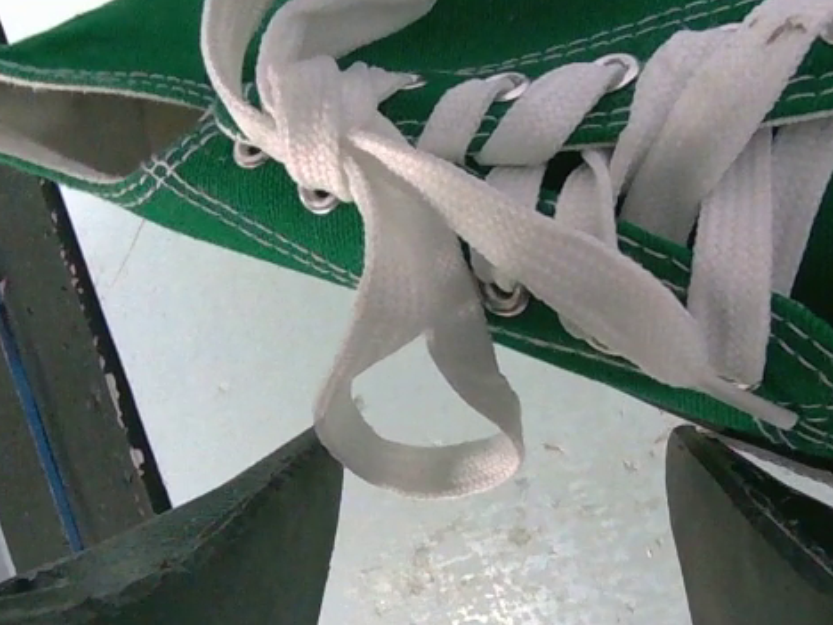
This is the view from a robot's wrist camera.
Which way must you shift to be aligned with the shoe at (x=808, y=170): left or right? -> Right.
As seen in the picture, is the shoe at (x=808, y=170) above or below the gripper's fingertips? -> Above.
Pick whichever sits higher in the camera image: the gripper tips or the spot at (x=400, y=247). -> The spot at (x=400, y=247).
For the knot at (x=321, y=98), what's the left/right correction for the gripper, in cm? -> Left by 2.4 cm.
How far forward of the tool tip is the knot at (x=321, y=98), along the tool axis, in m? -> 0.010 m.
